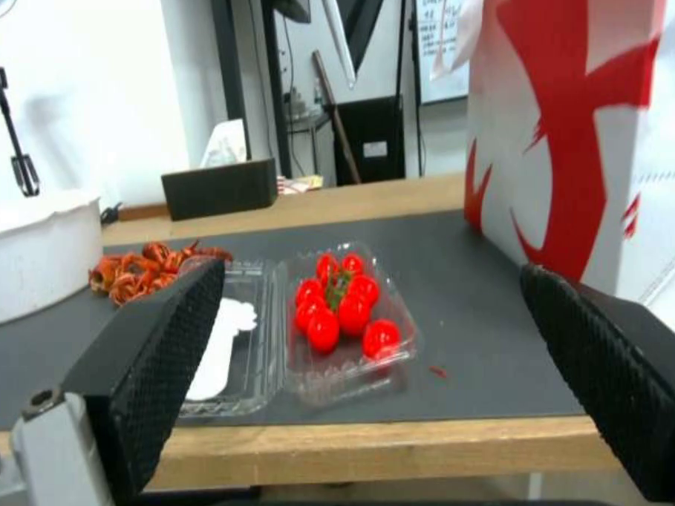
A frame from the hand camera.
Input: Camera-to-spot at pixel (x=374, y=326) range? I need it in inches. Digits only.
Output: 11.2
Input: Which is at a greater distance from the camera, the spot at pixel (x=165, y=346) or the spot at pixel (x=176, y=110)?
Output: spot at pixel (x=176, y=110)
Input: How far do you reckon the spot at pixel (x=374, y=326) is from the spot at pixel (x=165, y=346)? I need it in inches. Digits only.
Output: 8.2
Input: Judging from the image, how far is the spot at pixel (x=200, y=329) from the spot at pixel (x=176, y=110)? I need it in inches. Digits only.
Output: 32.9
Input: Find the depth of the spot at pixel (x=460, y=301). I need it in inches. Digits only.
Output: 13.9
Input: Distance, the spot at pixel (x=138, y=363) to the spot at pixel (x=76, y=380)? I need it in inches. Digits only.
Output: 0.4
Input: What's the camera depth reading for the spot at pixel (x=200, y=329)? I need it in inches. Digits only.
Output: 4.3
